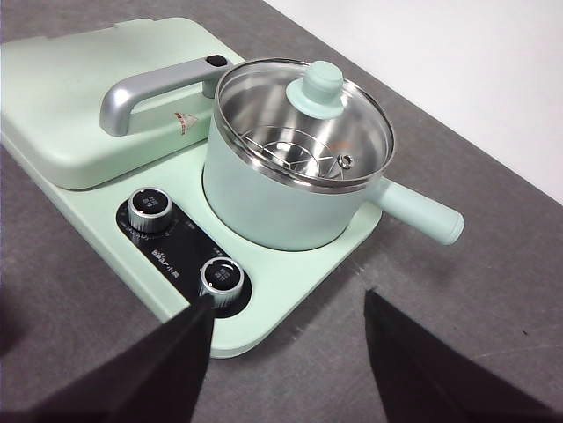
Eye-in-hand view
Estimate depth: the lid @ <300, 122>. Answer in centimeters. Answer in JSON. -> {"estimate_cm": 33.2}
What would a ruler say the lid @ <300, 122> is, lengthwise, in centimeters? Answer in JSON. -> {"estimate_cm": 15.2}
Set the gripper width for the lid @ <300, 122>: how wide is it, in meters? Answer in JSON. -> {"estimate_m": 0.097}
